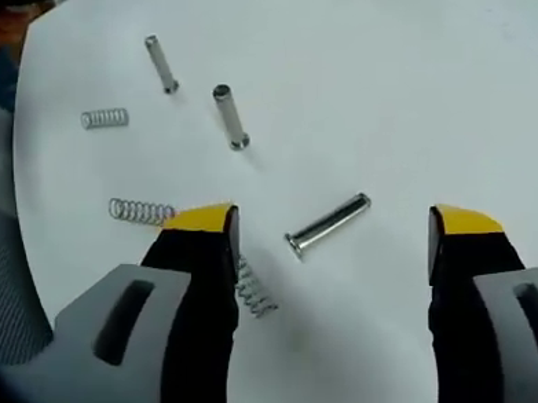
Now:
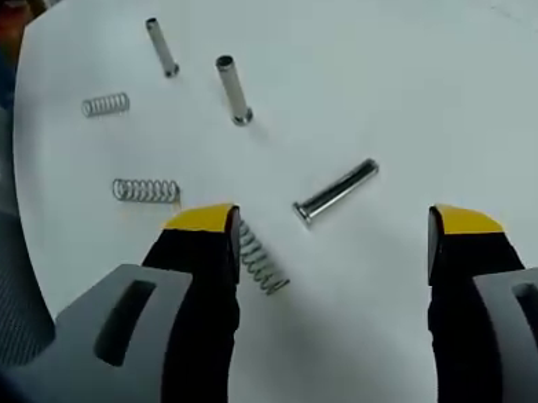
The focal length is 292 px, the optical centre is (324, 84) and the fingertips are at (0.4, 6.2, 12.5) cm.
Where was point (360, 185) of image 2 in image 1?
[352, 219]
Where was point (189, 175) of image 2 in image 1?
[185, 197]
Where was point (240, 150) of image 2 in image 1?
[236, 175]
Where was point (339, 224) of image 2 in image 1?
[331, 253]
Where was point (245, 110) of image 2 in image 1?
[242, 136]
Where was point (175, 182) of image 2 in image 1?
[170, 206]
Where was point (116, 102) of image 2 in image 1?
[115, 117]
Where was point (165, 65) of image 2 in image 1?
[165, 81]
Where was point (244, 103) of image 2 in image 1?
[240, 130]
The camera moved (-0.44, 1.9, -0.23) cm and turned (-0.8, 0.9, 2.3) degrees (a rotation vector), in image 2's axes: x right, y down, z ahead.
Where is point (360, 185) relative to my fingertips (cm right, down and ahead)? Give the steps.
In image 1: (352, 219)
Lens distortion: too large to triangulate
Estimated depth ≈ 18.1 cm
Right of the camera ≈ 2.4 cm
Down from the camera ≈ 6.6 cm
Offset = (right, down, depth) − fingertips = (2.4, 6.6, 18.1) − (0.4, 6.2, 12.5) = (2.0, 0.4, 5.6) cm
Between the fingers? no
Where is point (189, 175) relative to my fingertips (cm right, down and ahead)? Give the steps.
In image 1: (185, 197)
Lens distortion: too large to triangulate
Estimated depth ≈ 18.2 cm
Right of the camera ≈ -9.4 cm
Down from the camera ≈ 6.4 cm
Offset = (right, down, depth) − fingertips = (-9.4, 6.4, 18.2) − (0.4, 6.2, 12.5) = (-9.8, 0.2, 5.7) cm
Between the fingers? no
